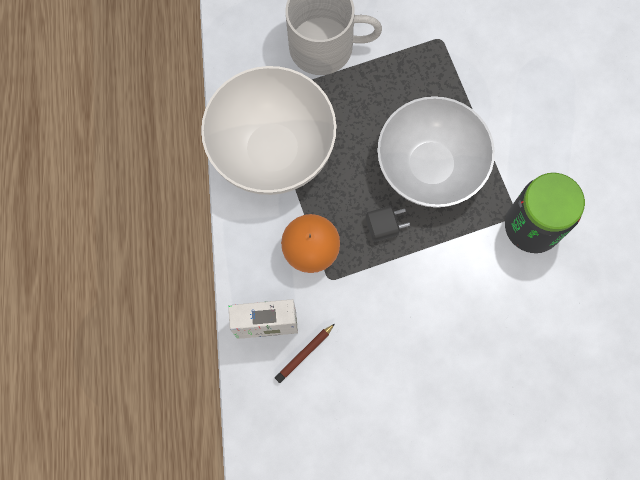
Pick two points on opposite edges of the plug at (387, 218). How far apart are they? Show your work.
Physical size ~ 3.7 cm
Endpoints: (384, 208), (392, 236)
Apparent size = sqrt((392 - 384)**2 + (236 - 208)**2) = 29 px
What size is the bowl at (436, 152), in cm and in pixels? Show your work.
Physical size ~ 14.5 cm
Endpoints: (395, 111), (476, 192)
Apparent size = sqrt((476 - 395)**2 + (192 - 111)**2) = 115 px
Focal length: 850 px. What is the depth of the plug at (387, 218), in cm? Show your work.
Depth = focal length * physical size / apparent size = 850 * 3.7 / 29 = 108.4 cm
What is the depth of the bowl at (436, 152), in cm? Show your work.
Depth = focal length * physical size / apparent size = 850 * 14.5 / 115 = 107.2 cm
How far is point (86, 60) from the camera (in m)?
2.005
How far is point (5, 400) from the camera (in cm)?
181.0
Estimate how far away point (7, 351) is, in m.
1.836
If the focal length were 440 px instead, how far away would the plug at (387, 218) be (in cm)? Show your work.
Depth = focal length * physical size / apparent size = 440 * 3.7 / 29 = 56.1 cm
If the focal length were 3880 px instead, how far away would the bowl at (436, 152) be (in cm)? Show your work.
Depth = focal length * physical size / apparent size = 3880 * 14.5 / 115 = 489.2 cm
